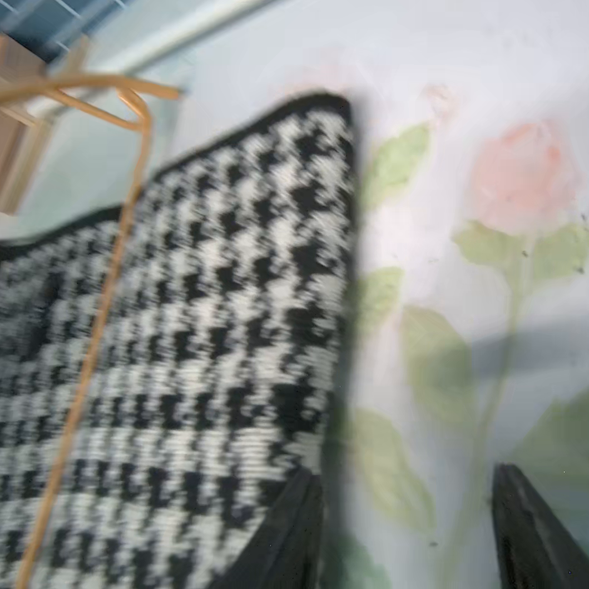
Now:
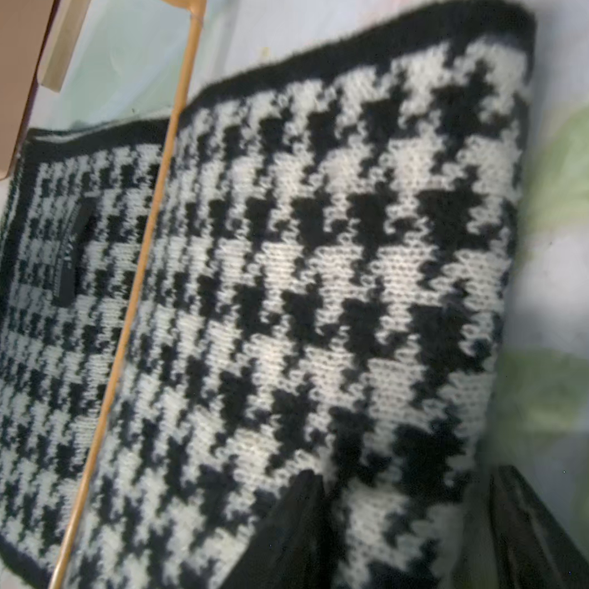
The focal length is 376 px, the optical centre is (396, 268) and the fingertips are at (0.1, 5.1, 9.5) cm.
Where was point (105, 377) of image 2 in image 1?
[70, 402]
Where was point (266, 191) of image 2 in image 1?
[200, 215]
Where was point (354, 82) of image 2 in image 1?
[250, 143]
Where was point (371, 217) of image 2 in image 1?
[269, 211]
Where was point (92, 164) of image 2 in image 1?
[56, 248]
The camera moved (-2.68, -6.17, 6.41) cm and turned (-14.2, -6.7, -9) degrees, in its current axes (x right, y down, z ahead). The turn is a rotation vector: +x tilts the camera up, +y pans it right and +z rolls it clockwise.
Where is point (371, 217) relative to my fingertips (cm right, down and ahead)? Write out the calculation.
Same point in image 1: (269, 211)
Lens distortion: small
Without the rotation = (269, 211) rotated by (14.2, 6.7, 9) degrees = (327, 96)
Shift in y = 96 - 217 = -121 px
Pixels from centre = 96 - 268 = -172 px
Depth = (focal length × move down - pixels from centre × move ahead) / shift = (376 × (-6.17) - (-172) × 6.41) / (-121) = (-2319.92 - (-1102.52)) / (-121) = -1217.4 / (-121) = 10.1 cm
Right of the camera = (x - centre x) × depth / focal length = (371 - 396) × 10.1 / 376 = -0.7 cm
Down from the camera = (y - centre y) × depth / focal length = (217 - 268) × 10.1 / 376 = -1.4 cm
From the fingertips = (right, down, depth) - fingertips = (-0.7, -1.4, 10.1) - (0.1, 5.1, 9.5) = (-0.8, -6.5, 0.6) cm
Would closing now pinch that exact spot? no
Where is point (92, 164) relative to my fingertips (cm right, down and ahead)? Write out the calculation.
Same point in image 1: (56, 248)
Lens distortion: small, but non-square pixels can throw off triangulation
Depth ≈ 22.0 cm
Right of the camera ≈ -17.9 cm
Down from the camera ≈ -5.7 cm
From the fingertips = (right, down, depth) - fingertips = (-17.9, -5.7, 22.0) - (0.1, 5.1, 9.5) = (-18.0, -10.8, 12.5) cm
Would closing now pinch that exact spot? no
